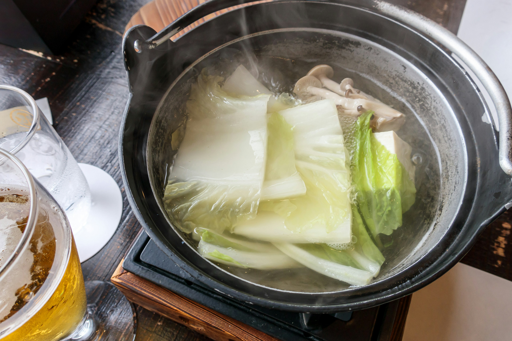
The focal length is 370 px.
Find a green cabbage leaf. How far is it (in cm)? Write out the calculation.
Location: (379, 181)
Edge pixels: (362, 115), (391, 232)
Span in the image = √((391 − 362)² + (232 − 115)²) = 121 px
Actual span ≈ 6.8 cm
Distance from the camera = focal length × actual span ÷ span in the image = 370 × 6.8 ÷ 121 = 20.8 cm
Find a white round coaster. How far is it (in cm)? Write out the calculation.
Location: (99, 212)
Edge pixels: (90, 257), (104, 171)
Span in the image = √((104 − 90)² + (257 − 171)²) = 87 px
Actual span ≈ 6.0 cm
Distance from the camera = focal length × actual span ÷ span in the image = 370 × 6.0 ÷ 87 = 25.5 cm
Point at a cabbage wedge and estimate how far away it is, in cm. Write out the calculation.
Location: (218, 160)
Edge pixels: (205, 226), (221, 78)
Span in the image = √((221 − 205)² + (226 − 78)²) = 149 px
Actual span ≈ 8.3 cm
Distance from the camera = focal length × actual span ÷ span in the image = 370 × 8.3 ÷ 149 = 20.6 cm
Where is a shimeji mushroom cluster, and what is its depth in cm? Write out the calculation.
Location: (346, 98)
Edge pixels: (301, 77), (403, 123)
Span in the image = √((403 − 301)² + (123 − 77)²) = 112 px
Actual span ≈ 7.2 cm
Distance from the camera = focal length × actual span ÷ span in the image = 370 × 7.2 ÷ 112 = 23.8 cm
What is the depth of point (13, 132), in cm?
22.3
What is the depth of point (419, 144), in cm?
23.0
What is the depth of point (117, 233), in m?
0.254
